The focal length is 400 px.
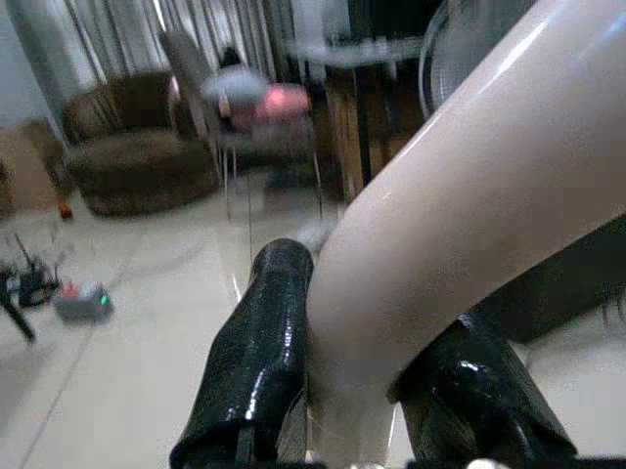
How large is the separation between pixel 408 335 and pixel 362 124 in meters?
1.034

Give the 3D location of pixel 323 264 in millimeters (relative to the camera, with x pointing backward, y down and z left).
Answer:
(-65, 6, -1)

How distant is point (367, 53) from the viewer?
0.955m

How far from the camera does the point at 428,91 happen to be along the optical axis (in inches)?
32.88

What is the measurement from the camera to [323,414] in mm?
74

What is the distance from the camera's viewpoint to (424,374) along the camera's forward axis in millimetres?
62

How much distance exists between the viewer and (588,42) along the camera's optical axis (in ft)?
0.200

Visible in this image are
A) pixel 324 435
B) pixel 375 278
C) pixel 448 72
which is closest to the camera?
pixel 375 278

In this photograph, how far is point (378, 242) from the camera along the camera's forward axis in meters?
0.057

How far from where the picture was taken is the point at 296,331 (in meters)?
0.061

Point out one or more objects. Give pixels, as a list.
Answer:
- beige grip [460, 215]

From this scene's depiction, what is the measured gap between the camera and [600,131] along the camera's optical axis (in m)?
0.061

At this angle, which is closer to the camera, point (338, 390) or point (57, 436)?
point (338, 390)

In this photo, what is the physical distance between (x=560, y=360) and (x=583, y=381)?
59mm

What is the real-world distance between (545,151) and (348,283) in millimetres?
38

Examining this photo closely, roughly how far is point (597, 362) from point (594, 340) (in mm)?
68

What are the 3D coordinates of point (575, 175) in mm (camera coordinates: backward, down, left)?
(-64, -9, -42)

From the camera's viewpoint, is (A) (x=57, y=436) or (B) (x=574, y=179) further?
(A) (x=57, y=436)
